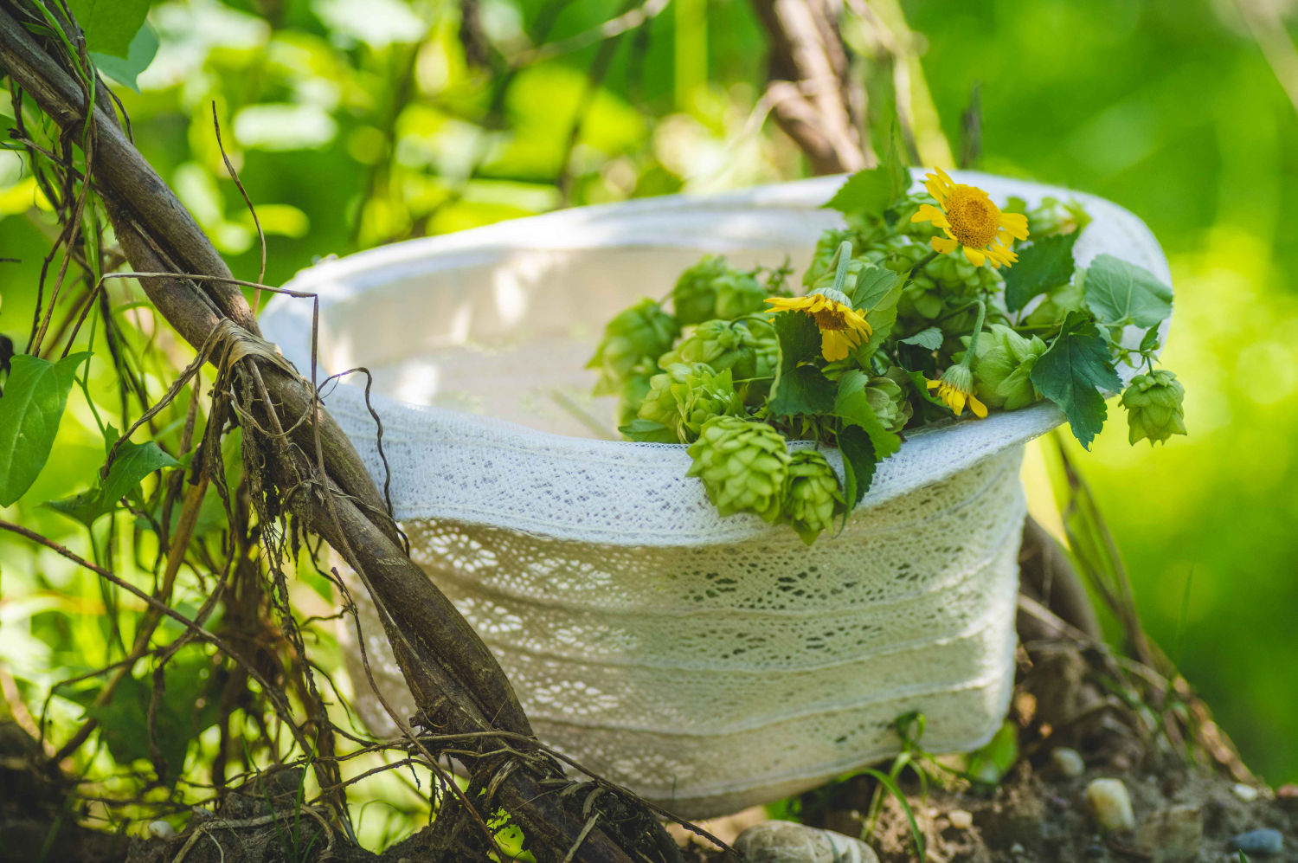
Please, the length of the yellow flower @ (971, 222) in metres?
0.035 metres.
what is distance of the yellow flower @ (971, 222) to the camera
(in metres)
0.368 metres.
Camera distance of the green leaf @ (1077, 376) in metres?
0.363 metres.
